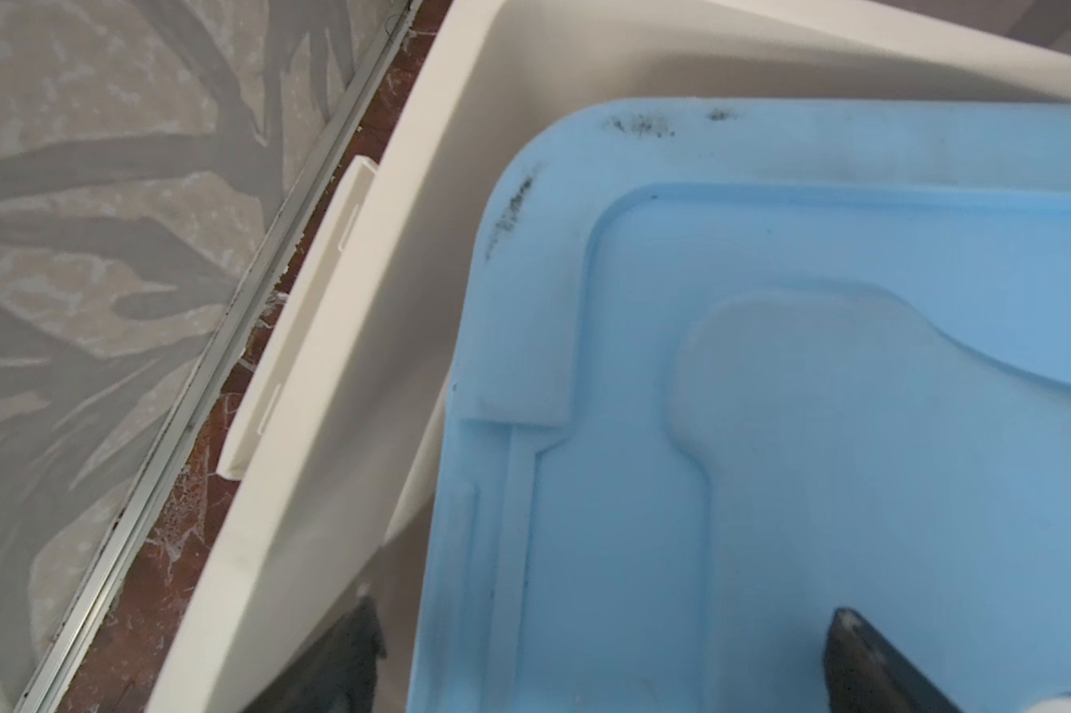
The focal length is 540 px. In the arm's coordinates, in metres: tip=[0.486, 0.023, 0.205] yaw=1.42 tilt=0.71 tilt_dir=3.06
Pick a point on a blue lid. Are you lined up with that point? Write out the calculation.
Blue lid: at (944, 367)
Where the gripper would land if lowered straight down: (595, 635)
Offset right in the image ≈ 0.071 m
Offset up in the image ≈ 0.047 m
Image right, in the arm's axes = (cos(yaw), sin(yaw)) = (cos(1.42), sin(1.42)) = (0.150, 0.989)
Image up, in the arm's axes = (-sin(yaw), cos(yaw)) = (-0.989, 0.150)
Move = offset right × image right + offset up × image up = 0.071 × (0.150, 0.989) + 0.047 × (-0.989, 0.150) = (-0.036, 0.077) m
Goal = tip + move = (0.486, 0.023) + (-0.036, 0.077) = (0.450, 0.100) m
Distance to move = √((-0.036)² + 0.077²) = 0.085 m
Lined up (within 0.02 m)? 0.085 ≥ 0.02, so no
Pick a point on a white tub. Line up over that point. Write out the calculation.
White tub: at (587, 17)
Where the gripper would land if lowered straight down: (595, 635)
Offset right in the image ≈ -0.004 m
Offset up in the image ≈ 0.151 m
Image right, in the arm's axes = (cos(yaw), sin(yaw)) = (cos(1.42), sin(1.42)) = (0.150, 0.989)
Image up, in the arm's axes = (-sin(yaw), cos(yaw)) = (-0.989, 0.150)
Move = offset right × image right + offset up × image up = -0.004 × (0.150, 0.989) + 0.151 × (-0.989, 0.150) = (-0.150, 0.019) m
Goal = tip + move = (0.486, 0.023) + (-0.150, 0.019) = (0.336, 0.042) m
Distance to move = √((-0.150)² + 0.019²) = 0.151 m
Lined up to begin with (within 0.02 m)? 0.151 ≥ 0.02, so no
